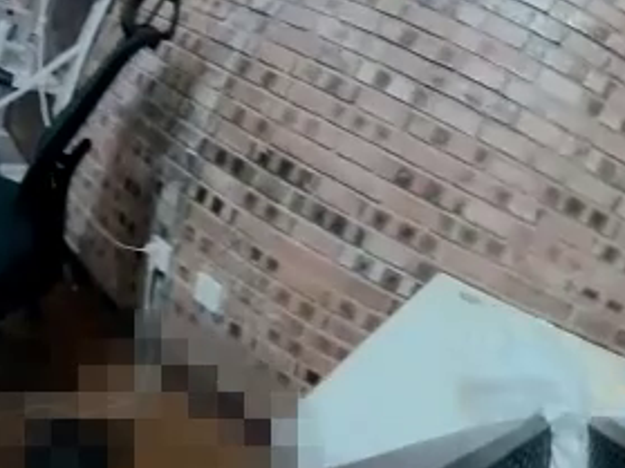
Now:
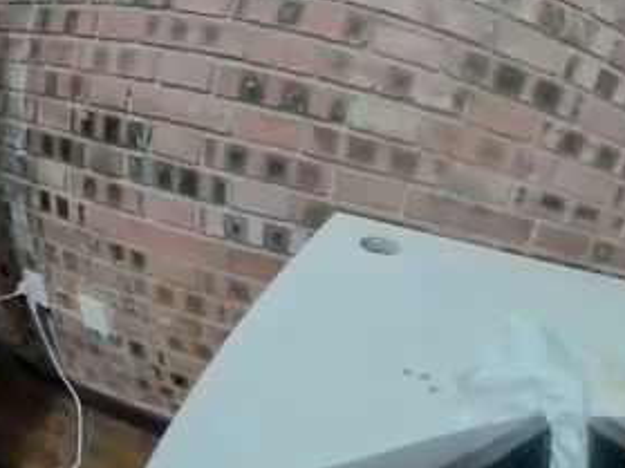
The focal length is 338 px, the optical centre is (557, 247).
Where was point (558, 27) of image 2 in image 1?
[611, 176]
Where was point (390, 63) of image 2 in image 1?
[499, 184]
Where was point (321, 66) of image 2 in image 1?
[454, 176]
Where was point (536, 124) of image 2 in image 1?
[587, 238]
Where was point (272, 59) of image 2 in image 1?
[421, 162]
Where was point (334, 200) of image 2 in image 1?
[441, 264]
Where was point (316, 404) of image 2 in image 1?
[441, 361]
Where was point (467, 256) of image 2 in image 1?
[525, 320]
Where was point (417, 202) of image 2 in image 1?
[497, 278]
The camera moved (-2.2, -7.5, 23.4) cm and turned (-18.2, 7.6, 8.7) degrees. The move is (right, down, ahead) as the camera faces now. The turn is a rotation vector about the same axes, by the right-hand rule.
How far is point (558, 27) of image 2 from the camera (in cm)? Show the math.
Same point in image 1: (611, 176)
Lens distortion: too large to triangulate
Depth: about 50.1 cm
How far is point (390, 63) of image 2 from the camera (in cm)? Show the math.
Same point in image 1: (499, 184)
Lens distortion: too large to triangulate
Depth: about 45.2 cm
